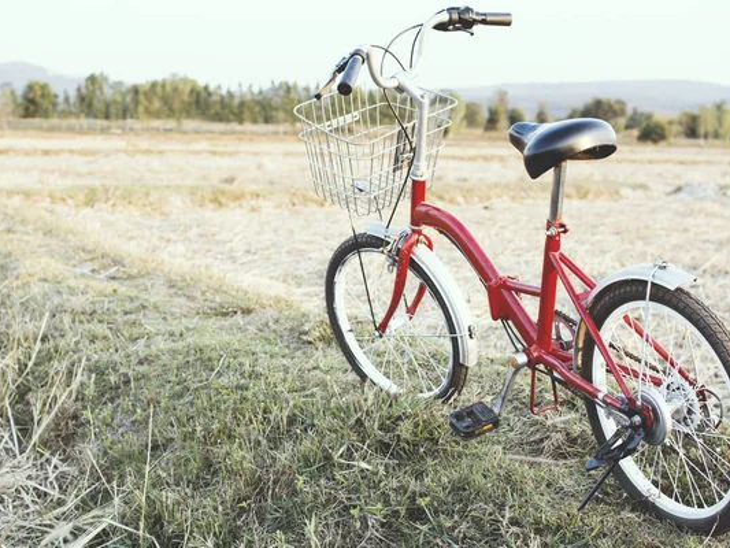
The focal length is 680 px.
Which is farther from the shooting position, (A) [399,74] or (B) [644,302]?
(A) [399,74]

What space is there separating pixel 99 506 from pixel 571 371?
218 centimetres

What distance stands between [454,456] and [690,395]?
3.18ft

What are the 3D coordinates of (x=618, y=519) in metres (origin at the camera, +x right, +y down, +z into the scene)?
(0.95, 0.92, 2.55)

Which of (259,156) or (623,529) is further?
(259,156)

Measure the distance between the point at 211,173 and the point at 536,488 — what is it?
14949 mm

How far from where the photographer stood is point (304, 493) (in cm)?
278

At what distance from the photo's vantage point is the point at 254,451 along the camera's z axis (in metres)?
3.03

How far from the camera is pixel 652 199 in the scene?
565 inches

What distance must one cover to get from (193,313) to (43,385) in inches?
44.5

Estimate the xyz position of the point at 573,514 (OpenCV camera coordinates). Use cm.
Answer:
(77, 89, 253)

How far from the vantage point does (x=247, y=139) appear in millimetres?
37993

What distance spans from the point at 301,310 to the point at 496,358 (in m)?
1.51

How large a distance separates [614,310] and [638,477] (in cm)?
68

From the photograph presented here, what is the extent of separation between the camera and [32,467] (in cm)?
355

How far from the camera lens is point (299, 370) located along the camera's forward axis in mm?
3707

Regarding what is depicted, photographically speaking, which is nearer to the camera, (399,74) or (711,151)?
(399,74)

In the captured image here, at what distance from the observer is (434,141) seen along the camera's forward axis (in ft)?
10.1

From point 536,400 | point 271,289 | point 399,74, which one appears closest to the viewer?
point 399,74

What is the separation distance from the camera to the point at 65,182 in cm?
1253

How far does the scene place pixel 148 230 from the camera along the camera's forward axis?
9.03m

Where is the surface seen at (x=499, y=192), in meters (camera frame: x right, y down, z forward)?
(2.70, -1.64, 13.73)

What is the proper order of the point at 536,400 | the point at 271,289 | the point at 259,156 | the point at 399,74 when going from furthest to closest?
the point at 259,156 → the point at 271,289 → the point at 536,400 → the point at 399,74
